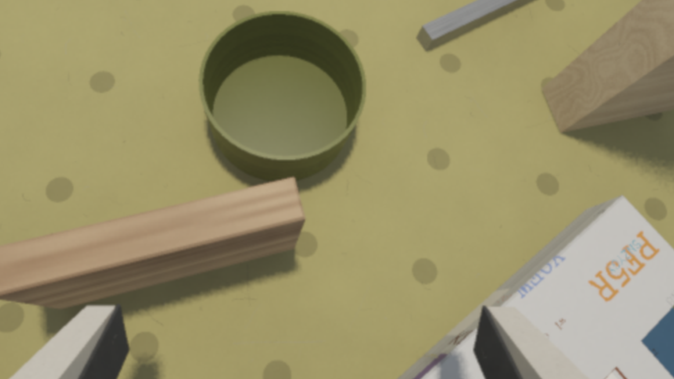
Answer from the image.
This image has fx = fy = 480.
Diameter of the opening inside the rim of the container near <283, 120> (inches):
2.3 in
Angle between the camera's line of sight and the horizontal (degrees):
71°
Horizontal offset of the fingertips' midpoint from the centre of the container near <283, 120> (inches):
3.4 in
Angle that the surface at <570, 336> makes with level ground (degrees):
0°
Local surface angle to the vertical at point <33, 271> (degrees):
90°
